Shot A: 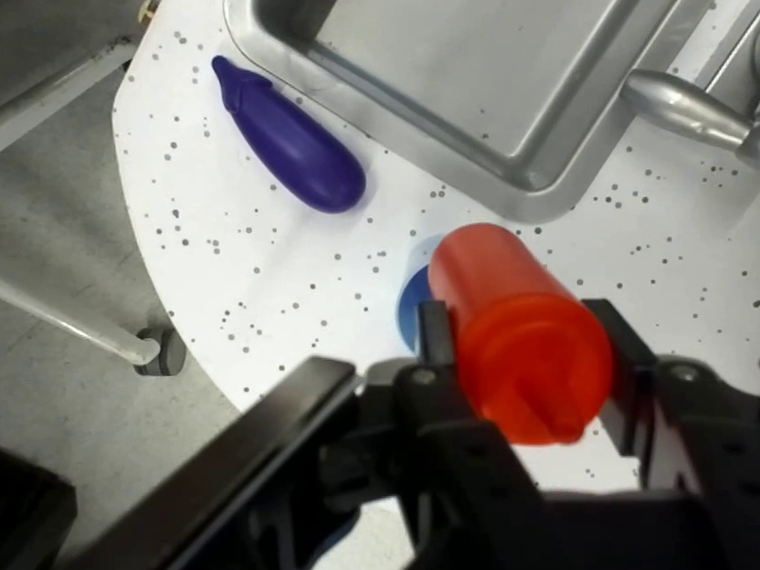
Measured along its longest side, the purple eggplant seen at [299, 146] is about 7.9 centimeters.
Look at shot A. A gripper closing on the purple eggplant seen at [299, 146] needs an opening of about 2.8 centimeters.
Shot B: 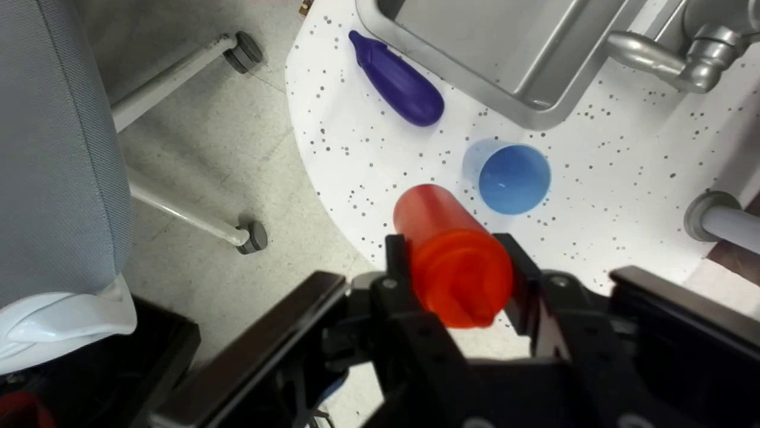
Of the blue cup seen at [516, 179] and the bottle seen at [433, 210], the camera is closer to the bottle.
